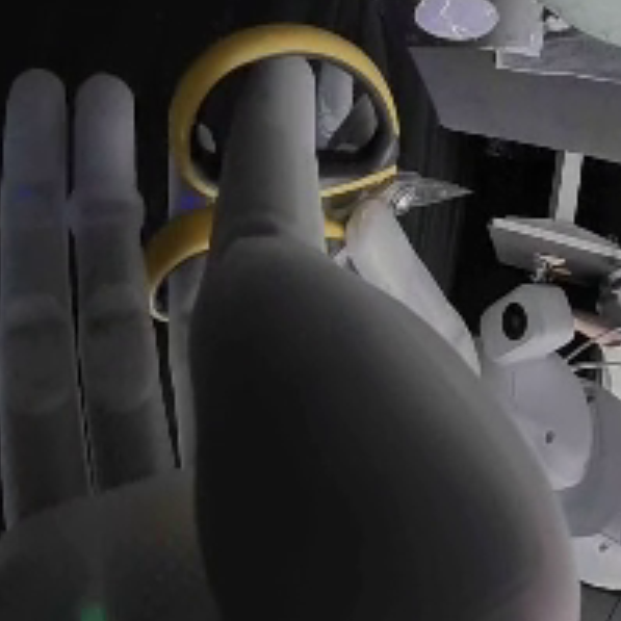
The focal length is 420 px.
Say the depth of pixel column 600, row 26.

It's 11.5 centimeters away.

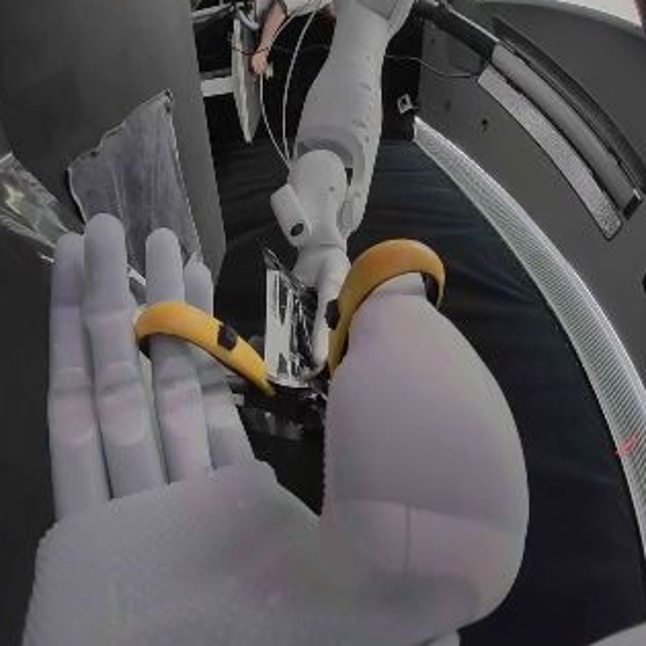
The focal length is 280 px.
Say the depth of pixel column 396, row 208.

It's 176.2 centimeters away.

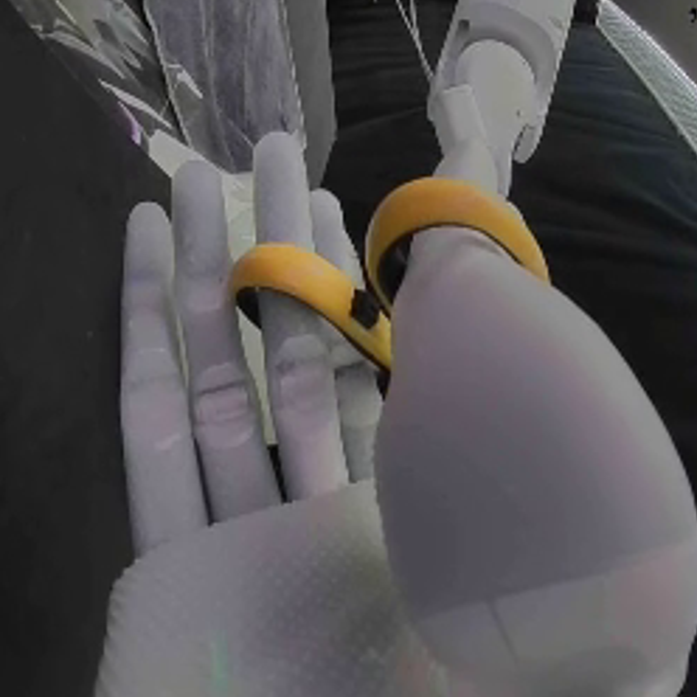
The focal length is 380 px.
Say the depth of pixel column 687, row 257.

It's 98.9 centimeters away.

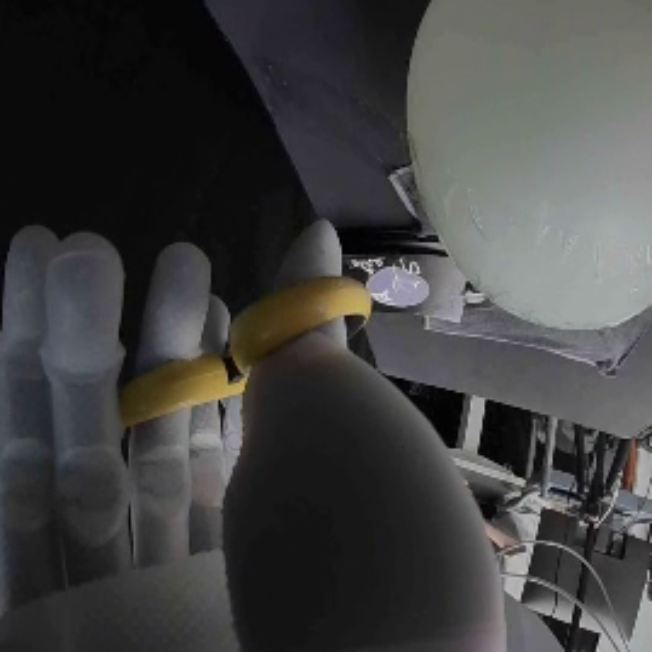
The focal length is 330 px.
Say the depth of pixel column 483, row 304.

It's 43.2 centimeters away.

